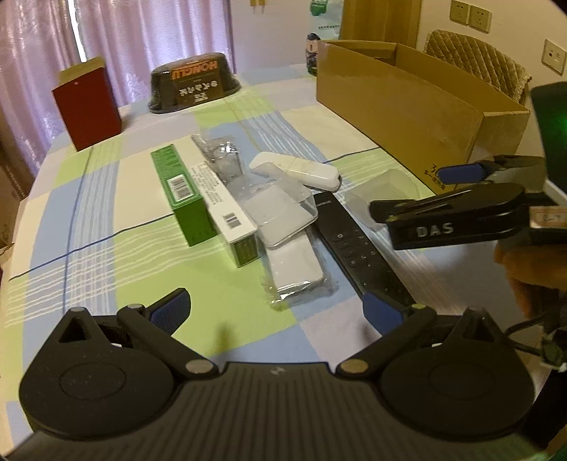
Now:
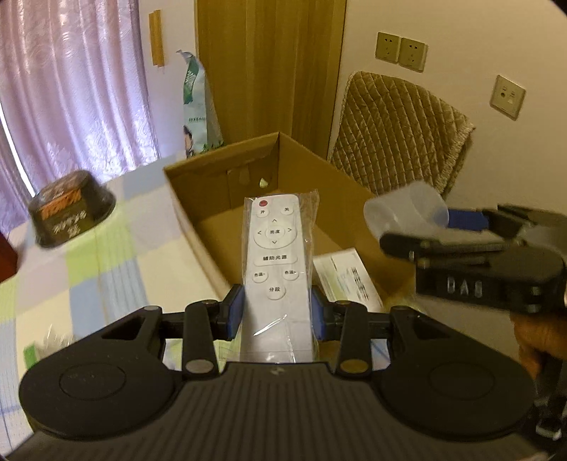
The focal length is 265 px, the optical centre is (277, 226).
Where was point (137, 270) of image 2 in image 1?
[283, 118]
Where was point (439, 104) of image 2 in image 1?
[503, 57]
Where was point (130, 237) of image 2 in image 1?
[267, 102]
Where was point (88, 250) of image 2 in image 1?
[220, 109]
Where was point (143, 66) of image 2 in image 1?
[229, 13]
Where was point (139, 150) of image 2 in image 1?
hidden
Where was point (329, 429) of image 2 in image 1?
on the gripper
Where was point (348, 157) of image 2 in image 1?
hidden
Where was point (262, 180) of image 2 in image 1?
hidden
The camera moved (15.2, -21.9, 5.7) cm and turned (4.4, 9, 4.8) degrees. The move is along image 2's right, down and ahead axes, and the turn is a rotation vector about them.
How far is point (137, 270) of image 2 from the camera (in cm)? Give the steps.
In image 1: (283, 118)
Lens distortion: too large to triangulate
Depth by eye ≈ 37.9 cm
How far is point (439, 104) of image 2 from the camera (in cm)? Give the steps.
In image 1: (503, 57)
Lens distortion: too large to triangulate
Depth by eye ≈ 52.8 cm
